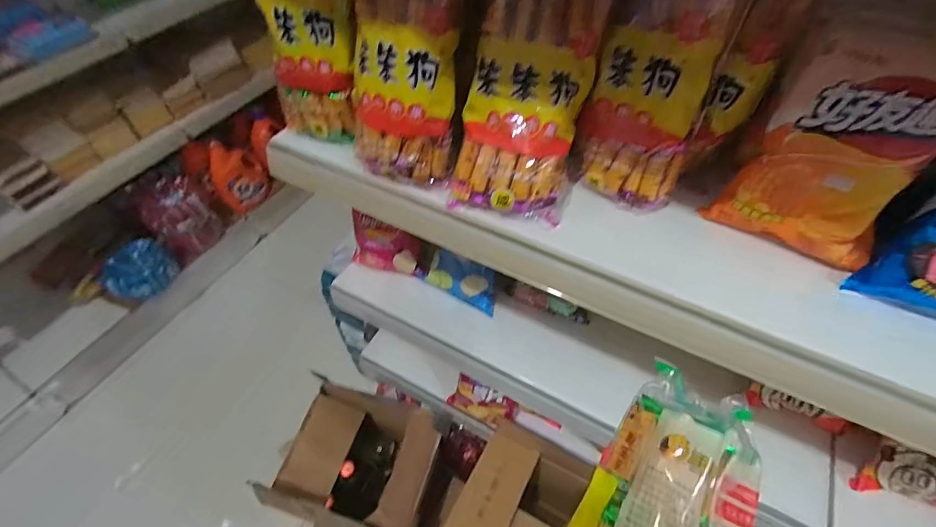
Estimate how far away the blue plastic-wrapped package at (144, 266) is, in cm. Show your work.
Endpoints: (107, 293), (166, 248)
Actual span ≈ 24.0 cm
Span in pixels = √((166 - 107)² + (293 - 248)²) = 74 px
Focal length ≈ 440 px
Depth = focal length · actual span / span in pixels = 440 · 24.0 / 74 = 142.7 cm
